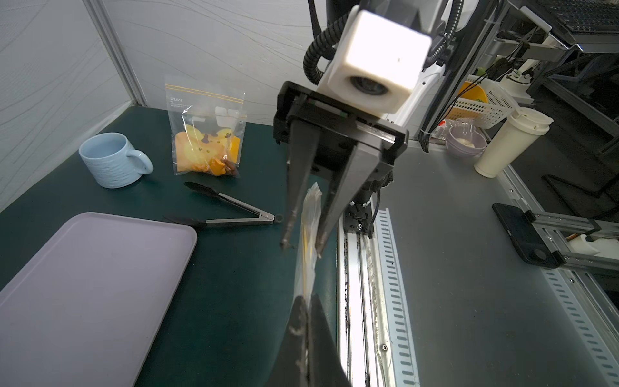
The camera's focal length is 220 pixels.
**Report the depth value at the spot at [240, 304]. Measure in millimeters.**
388 mm

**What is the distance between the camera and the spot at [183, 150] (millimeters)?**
552 mm

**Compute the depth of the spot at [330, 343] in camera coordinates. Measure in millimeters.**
69 mm

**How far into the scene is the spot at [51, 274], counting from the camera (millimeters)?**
387 mm

